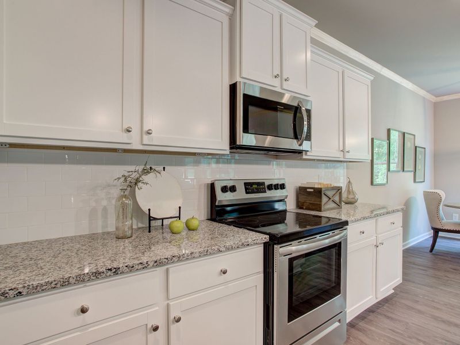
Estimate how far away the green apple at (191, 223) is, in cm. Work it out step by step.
Edge pixels: (184, 223), (199, 223)
Physical size ~ 8.7 cm
Apparent size = 199 - 184 = 15 px
Focal length ~ 270 px
Distance = focal length * physical size / apparent size = 270 * 8.7 / 15 = 156.6 cm
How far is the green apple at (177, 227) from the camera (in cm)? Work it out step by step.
Edge pixels: (168, 226), (184, 226)
Physical size ~ 8.8 cm
Apparent size = 184 - 168 = 16 px
Distance = focal length * physical size / apparent size = 270 * 8.8 / 16 = 148.5 cm
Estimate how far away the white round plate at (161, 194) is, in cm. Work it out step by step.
Edge pixels: (135, 194), (182, 194)
Physical size ~ 29.5 cm
Apparent size = 182 - 135 = 47 px
Distance = focal length * physical size / apparent size = 270 * 29.5 / 47 = 169.5 cm
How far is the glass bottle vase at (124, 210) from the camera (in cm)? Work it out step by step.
Edge pixels: (124, 187), (124, 238)
Physical size ~ 27.0 cm
Apparent size = 238 - 187 = 51 px
Distance = focal length * physical size / apparent size = 270 * 27.0 / 51 = 142.9 cm
